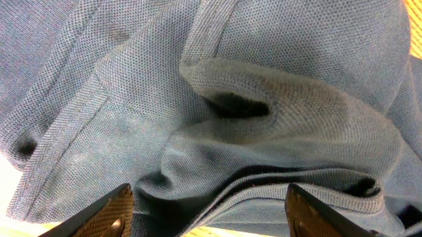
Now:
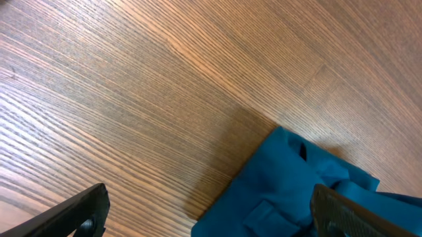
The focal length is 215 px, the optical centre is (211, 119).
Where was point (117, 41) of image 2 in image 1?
out of view
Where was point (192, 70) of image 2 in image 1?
out of view
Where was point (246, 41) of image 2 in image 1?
out of view
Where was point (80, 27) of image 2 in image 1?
out of view
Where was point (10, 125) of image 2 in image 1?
out of view
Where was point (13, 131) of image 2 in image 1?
out of view
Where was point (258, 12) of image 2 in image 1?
out of view
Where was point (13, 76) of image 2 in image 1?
out of view
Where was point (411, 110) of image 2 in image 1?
out of view
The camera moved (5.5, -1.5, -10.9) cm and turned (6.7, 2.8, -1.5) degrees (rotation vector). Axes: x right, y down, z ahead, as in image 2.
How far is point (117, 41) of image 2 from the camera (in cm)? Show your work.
Match in image 1: out of view, so can't triangulate
Depth by eye ≈ 20.6 cm
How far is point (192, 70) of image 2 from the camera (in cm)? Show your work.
Match in image 1: out of view, so can't triangulate
Depth by eye ≈ 23.0 cm
